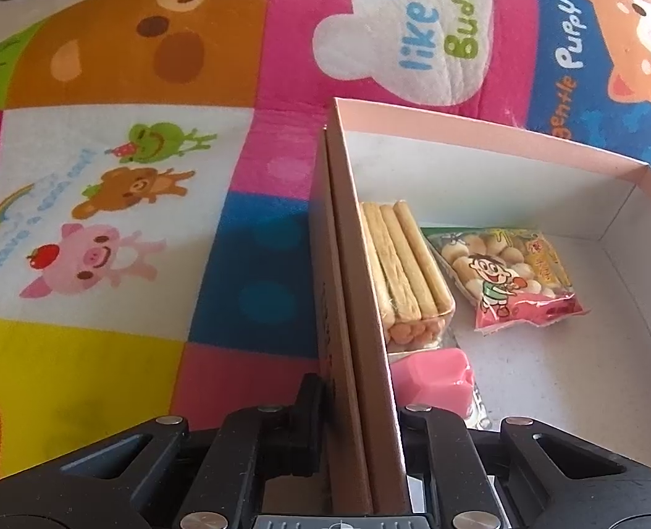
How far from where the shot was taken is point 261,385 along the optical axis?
16.4 centimetres

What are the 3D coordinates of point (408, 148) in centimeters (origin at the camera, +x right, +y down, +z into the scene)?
(3.8, -5.4, 20.8)

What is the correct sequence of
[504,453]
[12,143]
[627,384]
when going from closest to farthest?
1. [504,453]
2. [627,384]
3. [12,143]

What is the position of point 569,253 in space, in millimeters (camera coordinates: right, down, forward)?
(143, -7, 245)

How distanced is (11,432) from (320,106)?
26.8 centimetres

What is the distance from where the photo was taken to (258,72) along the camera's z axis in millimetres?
295

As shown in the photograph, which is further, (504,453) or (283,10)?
(283,10)

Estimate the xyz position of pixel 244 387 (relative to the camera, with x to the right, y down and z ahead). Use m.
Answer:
(-0.030, 0.044, 0.163)

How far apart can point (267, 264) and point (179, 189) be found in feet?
0.254

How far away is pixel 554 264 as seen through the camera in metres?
0.214

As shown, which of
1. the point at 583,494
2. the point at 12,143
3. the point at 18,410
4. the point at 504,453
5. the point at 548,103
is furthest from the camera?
the point at 548,103

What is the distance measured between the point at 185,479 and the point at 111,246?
15.7cm

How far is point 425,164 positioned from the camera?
0.214m

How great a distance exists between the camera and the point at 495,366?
0.190m

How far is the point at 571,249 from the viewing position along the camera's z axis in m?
0.249

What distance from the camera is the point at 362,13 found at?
288 mm

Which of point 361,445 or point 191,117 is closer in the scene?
point 361,445

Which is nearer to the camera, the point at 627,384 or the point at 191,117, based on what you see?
the point at 627,384

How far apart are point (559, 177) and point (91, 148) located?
0.979ft

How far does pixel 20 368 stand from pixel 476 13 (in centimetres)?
35.2

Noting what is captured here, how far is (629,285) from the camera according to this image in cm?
23.4

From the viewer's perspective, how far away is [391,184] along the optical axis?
0.219 metres

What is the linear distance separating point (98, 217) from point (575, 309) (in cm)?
25.3
